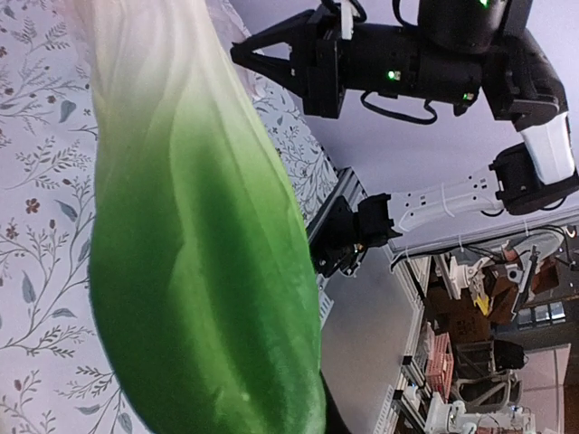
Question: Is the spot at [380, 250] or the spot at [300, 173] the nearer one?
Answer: the spot at [300, 173]

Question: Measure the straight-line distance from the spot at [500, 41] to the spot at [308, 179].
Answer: about 18.7 inches

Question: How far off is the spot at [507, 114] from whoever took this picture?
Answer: about 7.3 inches

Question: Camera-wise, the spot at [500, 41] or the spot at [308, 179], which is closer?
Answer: the spot at [500, 41]

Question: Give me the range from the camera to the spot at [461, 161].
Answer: about 25.0 inches

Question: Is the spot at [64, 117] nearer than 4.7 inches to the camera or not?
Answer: nope

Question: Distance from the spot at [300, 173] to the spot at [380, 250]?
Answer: about 13.3 inches

